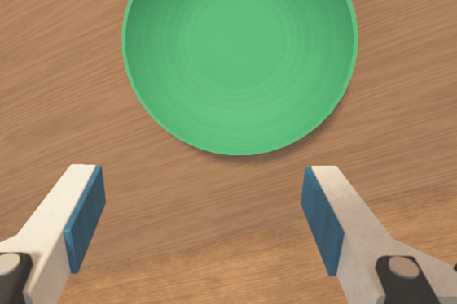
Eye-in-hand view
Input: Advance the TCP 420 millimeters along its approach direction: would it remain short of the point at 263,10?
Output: Nope
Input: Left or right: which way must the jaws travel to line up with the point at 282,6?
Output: Right
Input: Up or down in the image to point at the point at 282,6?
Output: Up
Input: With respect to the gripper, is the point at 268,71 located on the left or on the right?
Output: Right
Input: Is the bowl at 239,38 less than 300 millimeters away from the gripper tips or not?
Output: Yep
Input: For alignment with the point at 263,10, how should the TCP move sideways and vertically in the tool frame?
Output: 51 millimeters to the right, 17 millimeters up
